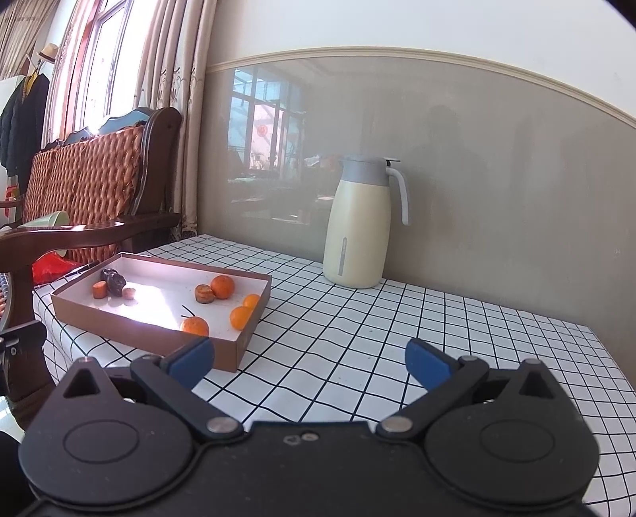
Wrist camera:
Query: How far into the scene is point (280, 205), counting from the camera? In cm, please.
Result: Depth: 78.5 cm.
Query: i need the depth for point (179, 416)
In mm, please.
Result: I'd estimate 58 mm.
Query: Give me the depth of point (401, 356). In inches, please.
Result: Close to 15.6 in.
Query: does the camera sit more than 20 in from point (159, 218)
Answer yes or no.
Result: Yes.
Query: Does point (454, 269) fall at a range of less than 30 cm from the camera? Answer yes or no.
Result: No.
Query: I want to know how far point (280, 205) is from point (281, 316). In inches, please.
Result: That's roughly 15.8 in.
